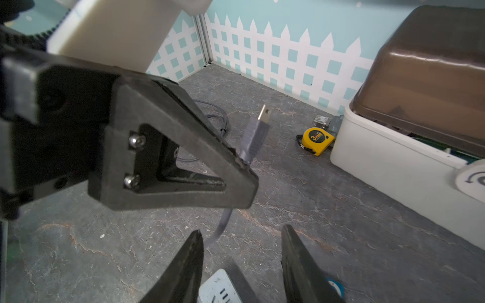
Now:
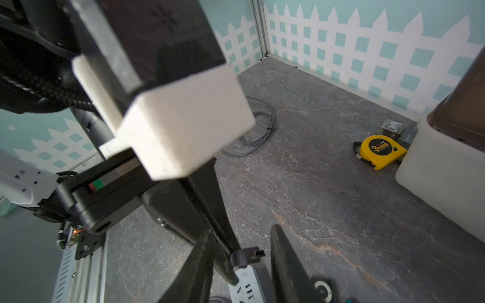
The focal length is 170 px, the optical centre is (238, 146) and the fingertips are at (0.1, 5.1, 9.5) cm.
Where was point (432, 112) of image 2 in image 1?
[351, 101]
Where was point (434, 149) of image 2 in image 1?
[357, 129]
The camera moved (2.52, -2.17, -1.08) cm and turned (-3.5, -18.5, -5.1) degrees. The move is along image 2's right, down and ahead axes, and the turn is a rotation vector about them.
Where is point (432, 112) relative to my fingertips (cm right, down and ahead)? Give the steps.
In image 1: (351, 101)
Lens distortion: small
Corrected for the turn = (351, 101) rotated by (3.5, 18.5, 5.1) degrees = (467, 88)
Shift in x = 467 - 432 = 35 px
Pixels from centre = 467 - 238 = 229 px
Depth = (focal length · move right - pixels from centre · move ahead) / shift = (170 · 2.52 - 229 · (-1.08)) / 35 = (428.4 - (-247.32)) / 35 = 675.72 / 35 = 19.3 cm
Right of the camera ≈ 22.0 cm
Down from the camera ≈ -3.6 cm
From the fingertips = (right, down, depth) - fingertips = (22.0, -3.6, 19.3) - (0.1, 5.1, 9.5) = (21.9, -8.7, 9.8) cm
Between the fingers? no
